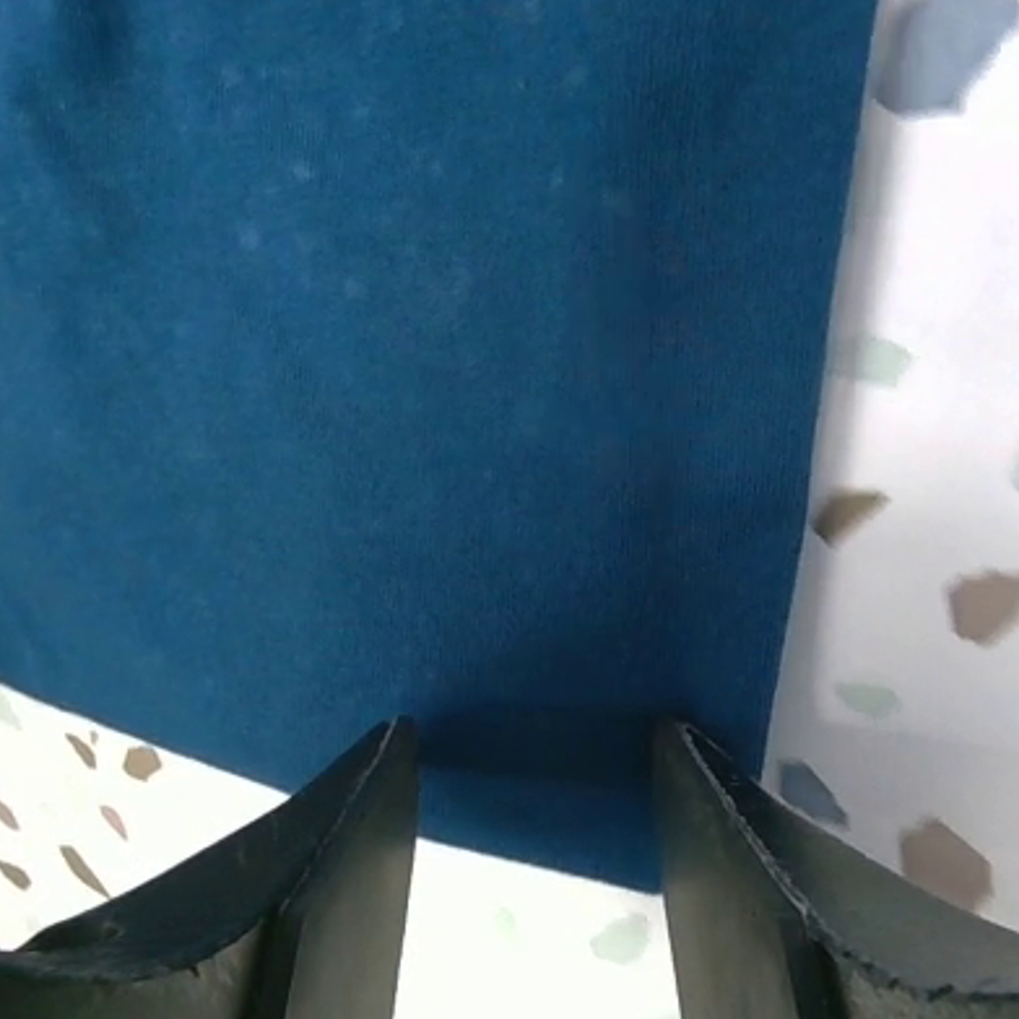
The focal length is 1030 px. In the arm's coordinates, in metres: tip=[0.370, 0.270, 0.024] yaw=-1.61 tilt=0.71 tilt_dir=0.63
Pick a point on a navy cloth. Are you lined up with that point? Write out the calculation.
Navy cloth: at (310, 362)
Spot straight below the gripper: (565, 720)
Offset right in the picture ≈ -0.043 m
Offset up in the picture ≈ 0.052 m
Picture right, in the arm's axes = (cos(yaw), sin(yaw)) = (cos(-1.61), sin(-1.61)) = (-0.039, -0.999)
Picture up, in the arm's axes = (-sin(yaw), cos(yaw)) = (0.999, -0.039)
Move = offset right · picture right + offset up · picture up = -0.043 · (-0.039, -0.999) + 0.052 · (0.999, -0.039) = (0.054, 0.041) m
Target = tip + move = (0.370, 0.270) + (0.054, 0.041) = (0.424, 0.311) m
Length of the move = √(0.054² + 0.041²) = 0.068 m
Lined up (within 0.02 m)? 0.068 ≥ 0.02, so no
